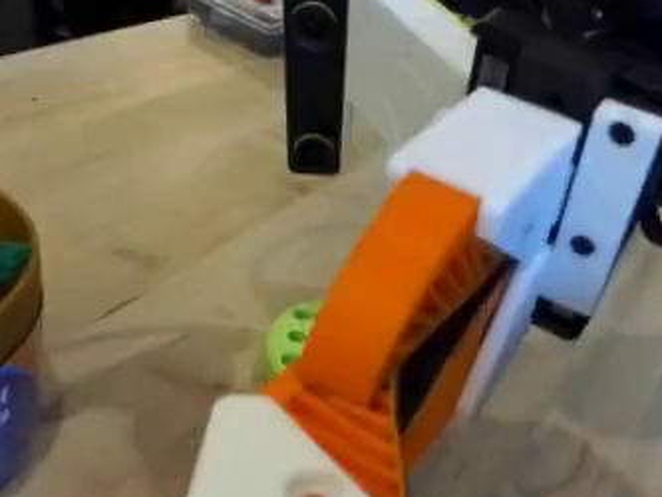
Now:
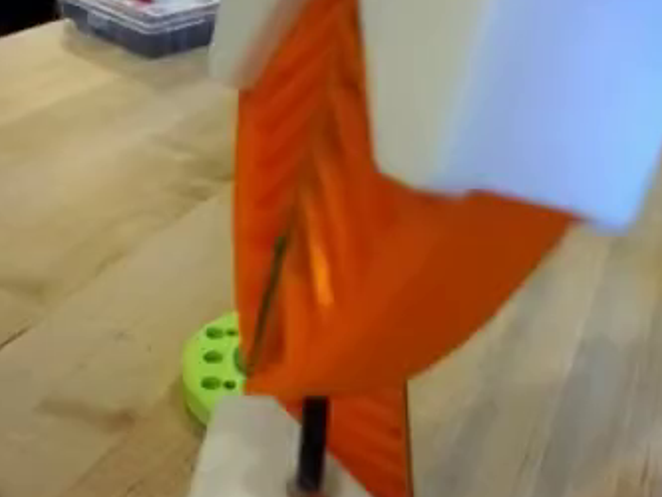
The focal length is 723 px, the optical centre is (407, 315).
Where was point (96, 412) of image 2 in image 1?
[195, 380]
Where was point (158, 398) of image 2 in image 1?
[251, 371]
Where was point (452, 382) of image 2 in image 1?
[532, 393]
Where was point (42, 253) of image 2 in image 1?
[157, 228]
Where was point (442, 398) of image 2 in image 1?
[521, 407]
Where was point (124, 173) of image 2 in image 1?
[235, 162]
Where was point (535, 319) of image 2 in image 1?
[620, 340]
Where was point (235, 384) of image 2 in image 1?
hidden
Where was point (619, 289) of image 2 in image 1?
out of view
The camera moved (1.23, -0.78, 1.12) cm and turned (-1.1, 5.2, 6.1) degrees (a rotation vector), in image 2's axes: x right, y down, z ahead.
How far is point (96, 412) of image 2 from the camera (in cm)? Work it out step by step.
In image 1: (195, 380)
Lens distortion: small
With the camera's turn undone = (195, 380) rotated by (1.1, -5.2, -6.1) degrees = (130, 394)
Disparity in x = 130 - 96 = 34 px
Pixels from centre = 130 - 407 = -277 px
Depth = (focal length × move right - pixels from centre × move ahead) / disparity = (723 × 1.23 - (-277) × 1.12) / 34 = (889.29 - (-310.24)) / 34 = 1199.53 / 34 = 35.3 cm
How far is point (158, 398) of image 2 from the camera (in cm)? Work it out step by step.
In image 1: (251, 371)
Lens distortion: small
With the camera's turn undone = (251, 371) rotated by (1.1, -5.2, -6.1) degrees = (188, 378)
Disparity in x = 188 - 158 = 30 px
Pixels from centre = 188 - 407 = -219 px
Depth = (focal length × move right - pixels from centre × move ahead) / disparity = (723 × 1.23 - (-219) × 1.12) / 30 = (889.29 - (-245.28)) / 30 = 1134.57 / 30 = 37.8 cm
